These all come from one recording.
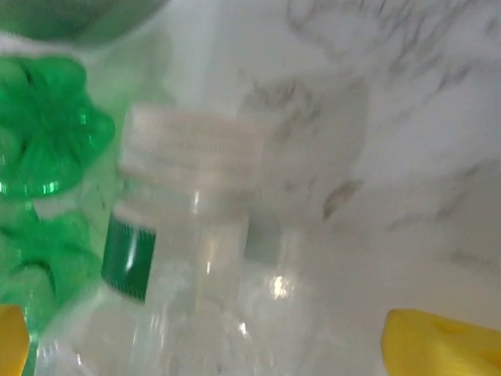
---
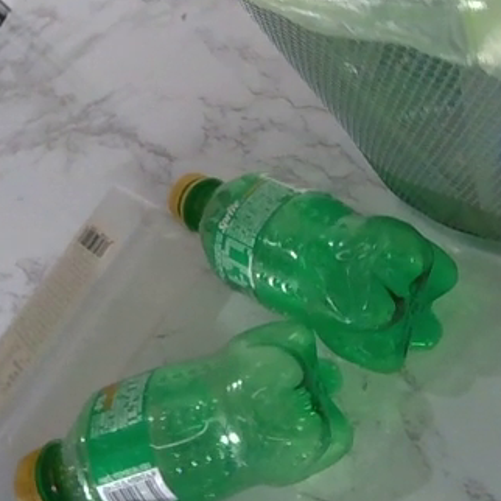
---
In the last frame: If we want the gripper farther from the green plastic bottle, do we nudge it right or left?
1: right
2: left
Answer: 1
